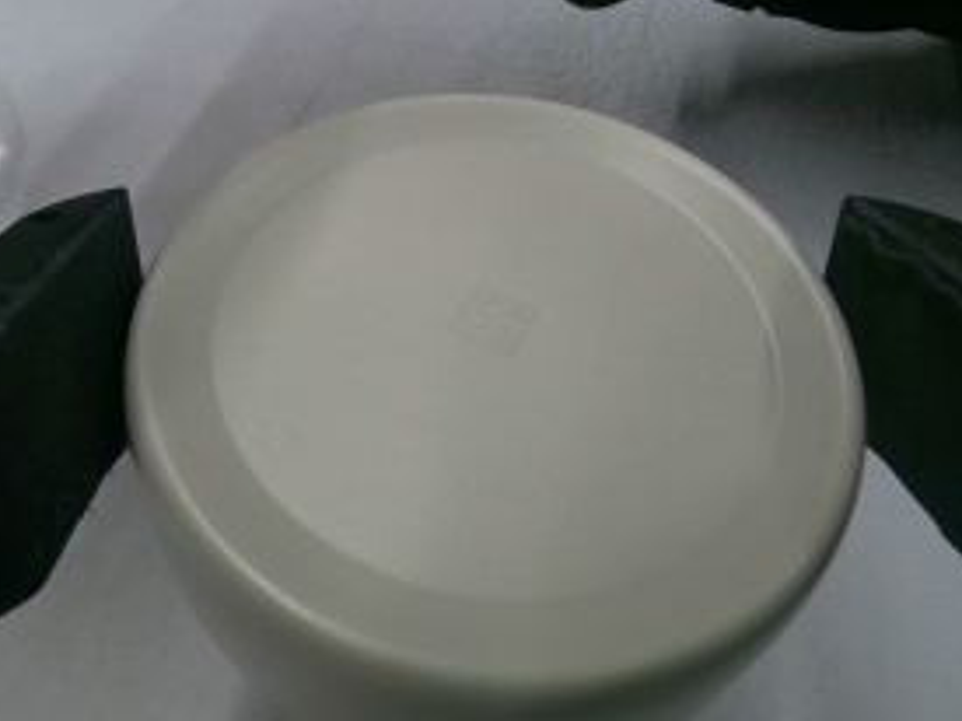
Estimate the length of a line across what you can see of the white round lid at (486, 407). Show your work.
True size ~ 7.0 cm
Edges: (127, 407), (862, 407)
Size in the image = 862 - 127 = 735 px
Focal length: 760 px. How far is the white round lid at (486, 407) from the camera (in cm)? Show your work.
Distance = focal length * true size / size in the image = 760 * 7.0 / 735 = 7.2 cm
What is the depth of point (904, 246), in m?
0.076
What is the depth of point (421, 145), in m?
0.091
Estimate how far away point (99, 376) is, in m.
0.077
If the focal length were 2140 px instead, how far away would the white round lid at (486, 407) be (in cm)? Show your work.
Distance = focal length * true size / size in the image = 2140 * 7.0 / 735 = 20.4 cm
